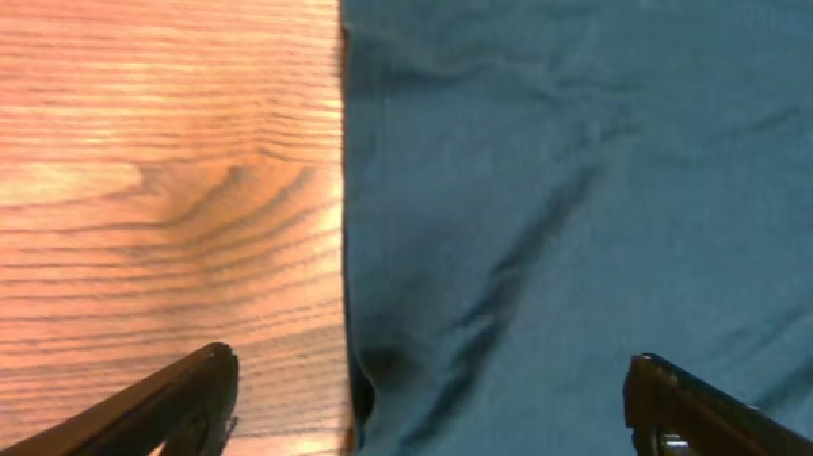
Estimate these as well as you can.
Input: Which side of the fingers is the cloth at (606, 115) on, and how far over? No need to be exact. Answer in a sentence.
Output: The side-to-side move that centers the gripper on the cloth at (606, 115) is 9 cm to the right.
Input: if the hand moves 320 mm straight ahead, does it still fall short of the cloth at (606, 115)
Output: no
